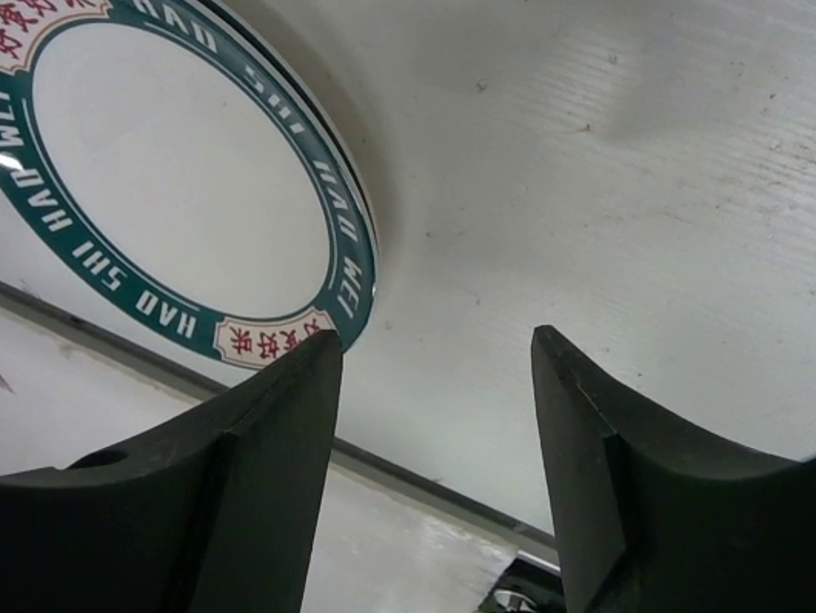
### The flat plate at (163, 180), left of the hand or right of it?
left

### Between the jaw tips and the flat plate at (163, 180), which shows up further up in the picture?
the flat plate at (163, 180)

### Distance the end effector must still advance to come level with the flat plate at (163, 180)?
around 9.9cm

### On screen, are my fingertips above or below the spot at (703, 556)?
above

